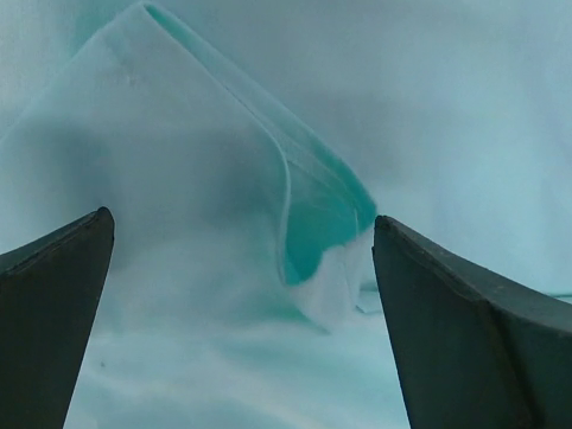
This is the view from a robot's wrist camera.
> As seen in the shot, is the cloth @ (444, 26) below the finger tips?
No.
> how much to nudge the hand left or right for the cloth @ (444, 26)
Roughly 7.8 centimetres right for the cloth @ (444, 26).
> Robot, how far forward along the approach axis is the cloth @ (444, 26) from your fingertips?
7.9 centimetres forward.
